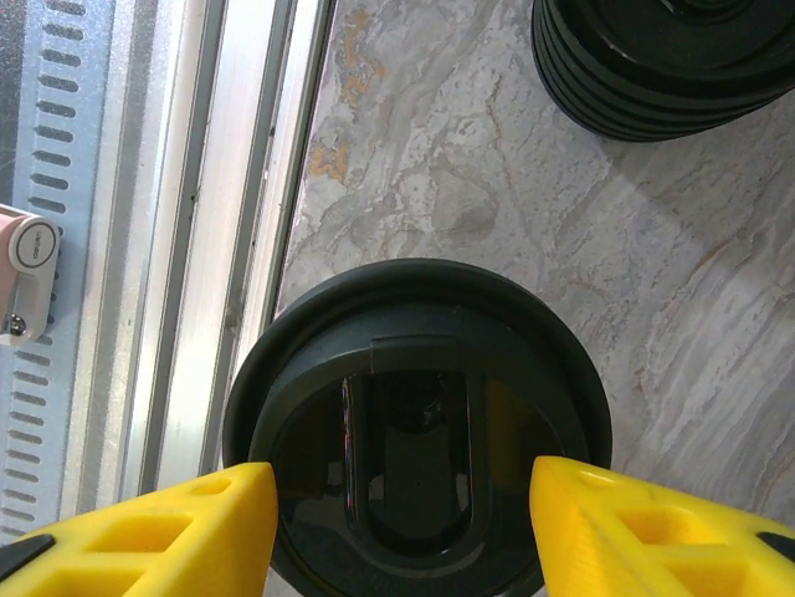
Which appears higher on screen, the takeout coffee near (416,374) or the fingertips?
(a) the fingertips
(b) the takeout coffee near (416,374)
b
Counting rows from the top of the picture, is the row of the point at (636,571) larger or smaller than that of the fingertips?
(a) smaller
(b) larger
b
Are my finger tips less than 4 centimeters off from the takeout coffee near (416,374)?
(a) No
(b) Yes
b
